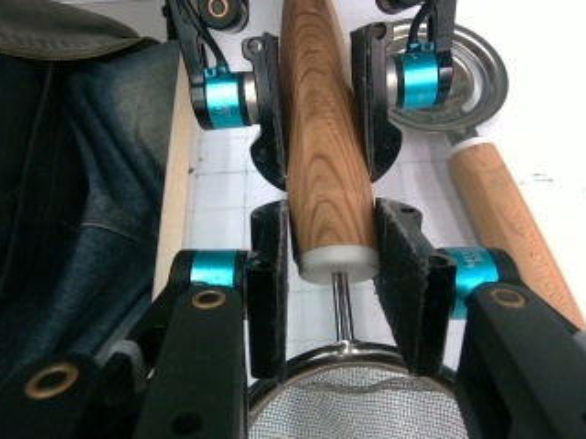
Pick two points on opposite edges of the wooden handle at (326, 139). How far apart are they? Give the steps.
Actual size ≈ 1.9 cm
Edge pixels: (287, 146), (358, 135)
Size in pixels = sqrt((358 - 287)^2 + (146 - 135)^2) = 72 px
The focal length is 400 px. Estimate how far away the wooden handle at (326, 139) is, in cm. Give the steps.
Depth = focal length * actual size / size in pixels = 400 * 1.9 / 72 = 10.6 cm
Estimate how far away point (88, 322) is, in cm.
26.3
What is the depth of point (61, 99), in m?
0.305
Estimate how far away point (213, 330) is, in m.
0.059
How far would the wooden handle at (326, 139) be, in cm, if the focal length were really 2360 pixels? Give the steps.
Depth = focal length * actual size / size in pixels = 2360 * 1.9 / 72 = 62.3 cm
